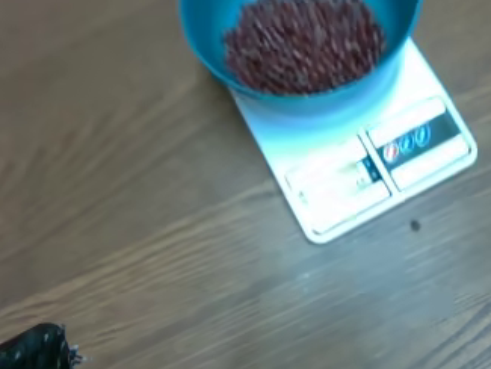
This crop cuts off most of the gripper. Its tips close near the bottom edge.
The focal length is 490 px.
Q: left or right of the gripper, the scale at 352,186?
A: To grasp the scale at 352,186, the jaws have to slide right.
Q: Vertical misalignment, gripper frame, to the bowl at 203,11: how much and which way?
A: Seen from the wrist camera, the bowl at 203,11 sits off the gripper axis vertically, at 24 mm up.
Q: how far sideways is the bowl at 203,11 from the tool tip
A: The lateral shift required before the jaws line up with the bowl at 203,11 is 80 mm left.
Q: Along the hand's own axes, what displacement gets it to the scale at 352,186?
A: The fingertips will meet the scale at 352,186 after a gripper-frame move of 33 mm right, 103 mm down and 274 mm forward.
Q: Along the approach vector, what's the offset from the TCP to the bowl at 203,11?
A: Measured along the approach axis, the fingertips are short of the bowl at 203,11 by 314 mm.
